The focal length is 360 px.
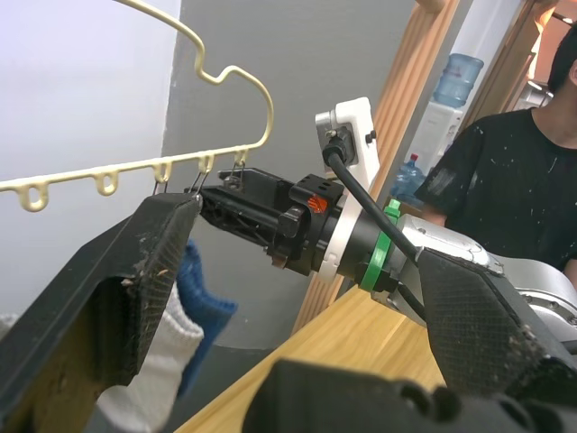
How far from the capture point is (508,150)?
859 mm

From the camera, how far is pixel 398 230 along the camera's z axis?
0.577 ft

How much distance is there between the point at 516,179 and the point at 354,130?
2.755 ft

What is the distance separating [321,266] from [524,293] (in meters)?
0.122

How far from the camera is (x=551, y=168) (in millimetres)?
841

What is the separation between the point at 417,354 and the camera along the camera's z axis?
1.513 ft

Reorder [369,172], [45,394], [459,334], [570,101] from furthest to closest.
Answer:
1. [570,101]
2. [369,172]
3. [459,334]
4. [45,394]

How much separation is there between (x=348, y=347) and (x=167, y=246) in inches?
17.04

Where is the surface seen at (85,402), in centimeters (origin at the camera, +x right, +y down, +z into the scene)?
(-3.7, 3.4, 6.4)

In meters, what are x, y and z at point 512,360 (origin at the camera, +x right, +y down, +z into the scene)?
(0.042, 0.027, 0.066)

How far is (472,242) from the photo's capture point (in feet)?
0.696

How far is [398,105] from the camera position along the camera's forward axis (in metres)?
0.677

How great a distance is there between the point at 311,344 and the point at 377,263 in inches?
11.75

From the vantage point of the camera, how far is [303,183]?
21.9 cm

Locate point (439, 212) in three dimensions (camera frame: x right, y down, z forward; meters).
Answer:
(0.387, -0.012, 0.903)

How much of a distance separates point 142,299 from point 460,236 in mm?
201

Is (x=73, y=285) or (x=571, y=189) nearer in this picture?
(x=73, y=285)

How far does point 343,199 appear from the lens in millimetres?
219

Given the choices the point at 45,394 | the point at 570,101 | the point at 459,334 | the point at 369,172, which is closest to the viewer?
the point at 45,394

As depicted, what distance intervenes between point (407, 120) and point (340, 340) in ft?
1.425

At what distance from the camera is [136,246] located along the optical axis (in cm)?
6.8

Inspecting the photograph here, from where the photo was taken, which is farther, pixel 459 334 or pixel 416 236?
pixel 416 236
